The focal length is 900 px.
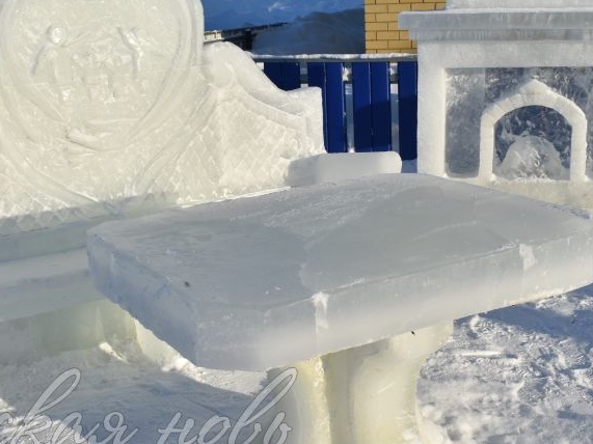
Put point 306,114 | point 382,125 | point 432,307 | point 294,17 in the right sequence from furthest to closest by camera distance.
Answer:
point 294,17 → point 382,125 → point 306,114 → point 432,307

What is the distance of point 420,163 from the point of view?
560 centimetres

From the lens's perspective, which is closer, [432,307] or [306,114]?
[432,307]

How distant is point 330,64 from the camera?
7418mm

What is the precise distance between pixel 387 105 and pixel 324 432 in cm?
493

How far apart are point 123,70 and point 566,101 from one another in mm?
2542

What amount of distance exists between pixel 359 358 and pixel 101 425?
1192mm

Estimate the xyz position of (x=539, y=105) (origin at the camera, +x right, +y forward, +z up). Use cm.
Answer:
(142, 527, 68)

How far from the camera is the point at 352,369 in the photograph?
2646mm

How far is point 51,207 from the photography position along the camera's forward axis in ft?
13.3

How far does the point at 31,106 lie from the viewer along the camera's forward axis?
391 centimetres

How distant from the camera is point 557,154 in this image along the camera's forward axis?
5.40 metres

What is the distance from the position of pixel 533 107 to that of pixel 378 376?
325 centimetres

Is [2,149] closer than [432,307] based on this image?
No

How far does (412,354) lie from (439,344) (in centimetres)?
11

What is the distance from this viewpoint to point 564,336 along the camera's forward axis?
4.00 metres

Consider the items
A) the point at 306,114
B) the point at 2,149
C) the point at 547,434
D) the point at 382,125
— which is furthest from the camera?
the point at 382,125

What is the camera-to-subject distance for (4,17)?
147 inches

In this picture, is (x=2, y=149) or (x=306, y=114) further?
(x=306, y=114)

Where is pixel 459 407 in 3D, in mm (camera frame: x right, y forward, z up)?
(603, 3343, -685)

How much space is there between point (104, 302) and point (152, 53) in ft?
3.83

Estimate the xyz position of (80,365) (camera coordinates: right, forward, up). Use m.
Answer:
(-0.92, 3.85, -0.61)

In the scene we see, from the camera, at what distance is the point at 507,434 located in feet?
10.3
